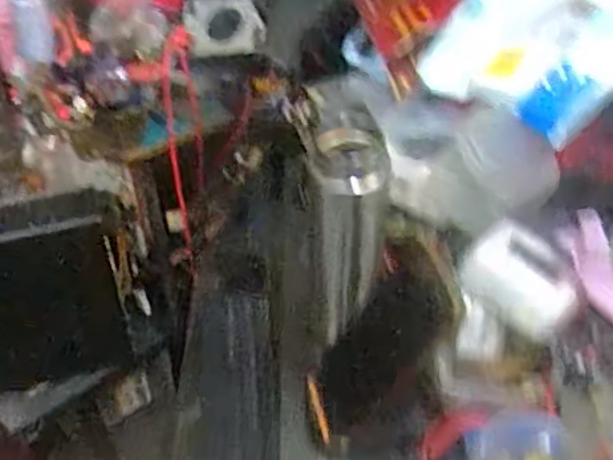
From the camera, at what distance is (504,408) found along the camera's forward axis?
0.584 metres

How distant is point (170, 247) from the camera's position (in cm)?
104.3

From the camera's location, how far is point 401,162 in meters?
0.687

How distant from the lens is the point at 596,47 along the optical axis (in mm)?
658

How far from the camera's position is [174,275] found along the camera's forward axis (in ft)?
3.526

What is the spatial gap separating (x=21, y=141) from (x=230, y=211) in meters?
0.379

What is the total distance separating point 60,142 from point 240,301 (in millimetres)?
362

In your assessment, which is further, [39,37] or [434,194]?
[39,37]

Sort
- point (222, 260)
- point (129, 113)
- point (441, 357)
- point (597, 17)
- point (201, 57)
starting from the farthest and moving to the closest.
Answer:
point (222, 260), point (201, 57), point (129, 113), point (597, 17), point (441, 357)

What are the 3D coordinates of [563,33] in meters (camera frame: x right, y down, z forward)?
(0.231, -0.177, 0.674)

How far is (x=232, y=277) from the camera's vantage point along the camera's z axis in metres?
1.063

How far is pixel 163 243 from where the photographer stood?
1.043 metres

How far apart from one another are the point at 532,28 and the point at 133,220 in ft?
1.914

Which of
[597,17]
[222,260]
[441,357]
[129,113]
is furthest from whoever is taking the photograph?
[222,260]

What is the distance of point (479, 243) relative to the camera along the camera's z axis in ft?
1.968

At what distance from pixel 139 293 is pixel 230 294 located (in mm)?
138

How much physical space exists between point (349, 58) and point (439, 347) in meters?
0.405

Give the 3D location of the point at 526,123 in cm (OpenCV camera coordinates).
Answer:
(18.4, -8.9, 62.7)

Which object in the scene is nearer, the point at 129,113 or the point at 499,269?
the point at 499,269

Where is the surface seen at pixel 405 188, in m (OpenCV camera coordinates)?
(0.093, -0.039, 0.702)

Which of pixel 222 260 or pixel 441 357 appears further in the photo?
pixel 222 260

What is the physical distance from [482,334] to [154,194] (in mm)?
537

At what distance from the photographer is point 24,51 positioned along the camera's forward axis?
3.340 ft
